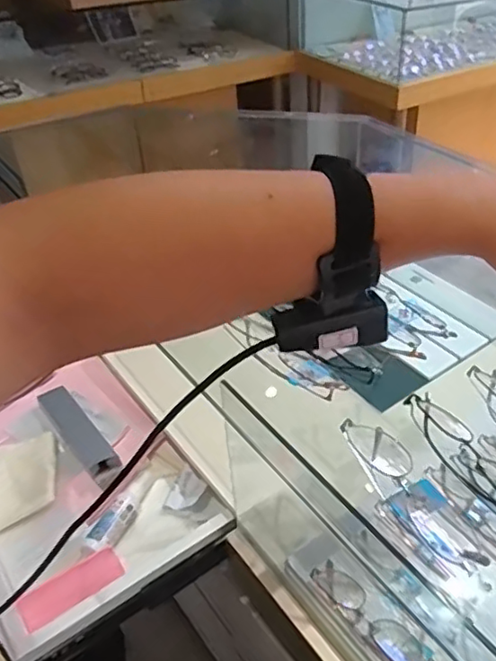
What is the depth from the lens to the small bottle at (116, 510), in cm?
70.9
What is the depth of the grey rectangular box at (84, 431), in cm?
79.2
